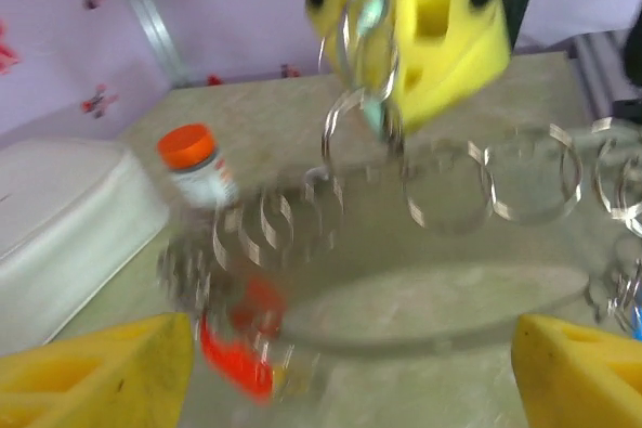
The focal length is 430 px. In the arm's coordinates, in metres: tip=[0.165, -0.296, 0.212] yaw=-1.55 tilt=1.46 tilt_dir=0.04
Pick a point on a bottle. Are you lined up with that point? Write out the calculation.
Bottle: pixel (188, 148)
Where the gripper would land if it went straight down: below the picture
Offset right in the picture ≈ -0.176 m
Offset up in the picture ≈ 0.268 m
Picture right, in the arm's axes = (cos(yaw), sin(yaw)) = (cos(-1.55), sin(-1.55)) = (0.021, -1.000)
Picture up, in the arm's axes = (-sin(yaw), cos(yaw)) = (1.000, 0.021)
Move = offset right * picture right + offset up * picture up = -0.176 * (0.021, -1.000) + 0.268 * (1.000, 0.021) = (0.264, 0.182) m
Goal = tip + move = (0.165, -0.296) + (0.264, 0.182) = (0.429, -0.114) m
Distance to move = sqrt(0.264^2 + 0.182^2) = 0.321 m
Lined up (within 0.02 m)? 0.321 >= 0.02, so no
